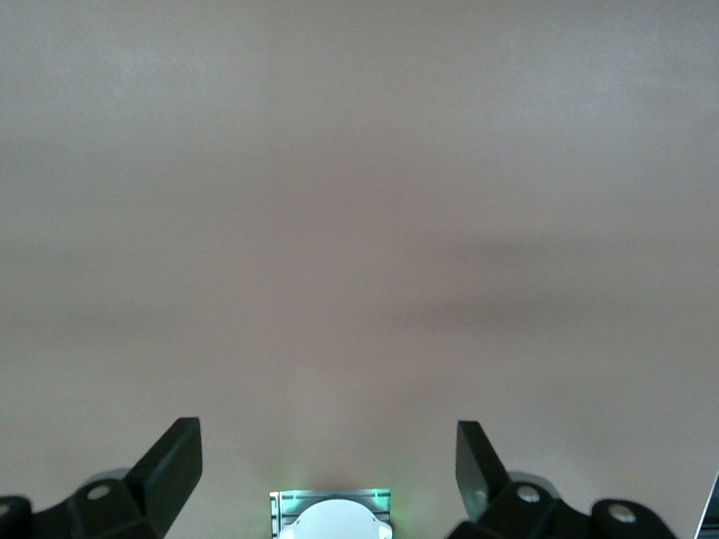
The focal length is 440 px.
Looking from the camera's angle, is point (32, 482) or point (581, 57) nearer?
point (581, 57)

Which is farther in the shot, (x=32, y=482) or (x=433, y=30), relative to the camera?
(x=32, y=482)

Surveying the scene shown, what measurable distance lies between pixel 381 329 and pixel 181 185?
0.33 m

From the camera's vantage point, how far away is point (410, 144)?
55.8cm

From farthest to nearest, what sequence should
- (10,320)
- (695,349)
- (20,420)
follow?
(695,349), (20,420), (10,320)

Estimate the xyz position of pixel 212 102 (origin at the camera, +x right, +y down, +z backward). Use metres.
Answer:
(-0.183, -0.206, -0.529)

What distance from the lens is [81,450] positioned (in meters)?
0.66

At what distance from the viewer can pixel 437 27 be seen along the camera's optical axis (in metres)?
0.52

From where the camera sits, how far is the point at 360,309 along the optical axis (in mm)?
620

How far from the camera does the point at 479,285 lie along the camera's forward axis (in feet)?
2.04

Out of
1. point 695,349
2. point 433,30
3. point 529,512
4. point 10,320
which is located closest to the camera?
point 529,512

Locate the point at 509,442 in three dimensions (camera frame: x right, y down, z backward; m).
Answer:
(0.240, 0.280, -0.705)

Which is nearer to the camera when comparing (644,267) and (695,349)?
(644,267)

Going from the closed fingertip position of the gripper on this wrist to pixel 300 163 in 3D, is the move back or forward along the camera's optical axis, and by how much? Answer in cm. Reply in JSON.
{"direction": "forward", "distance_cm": 39.2}

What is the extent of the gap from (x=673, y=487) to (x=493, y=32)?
31.82 inches

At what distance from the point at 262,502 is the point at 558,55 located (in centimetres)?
78.6

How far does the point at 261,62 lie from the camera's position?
0.52 metres

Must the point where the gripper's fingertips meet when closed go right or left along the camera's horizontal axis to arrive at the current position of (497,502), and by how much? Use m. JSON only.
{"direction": "right", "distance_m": 0.043}

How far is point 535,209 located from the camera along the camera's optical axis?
0.59m

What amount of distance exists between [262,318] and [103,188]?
0.863ft

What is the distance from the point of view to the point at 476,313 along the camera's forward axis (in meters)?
0.63

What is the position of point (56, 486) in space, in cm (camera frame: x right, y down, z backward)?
(-47.7, 33.7, -67.3)

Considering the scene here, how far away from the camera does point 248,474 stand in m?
0.69

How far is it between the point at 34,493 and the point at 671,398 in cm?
102.5

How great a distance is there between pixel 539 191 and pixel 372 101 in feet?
0.84

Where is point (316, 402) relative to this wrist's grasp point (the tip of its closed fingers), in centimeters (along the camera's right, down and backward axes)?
(-5.9, 13.9, -49.5)

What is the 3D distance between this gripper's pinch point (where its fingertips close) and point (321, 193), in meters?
0.44
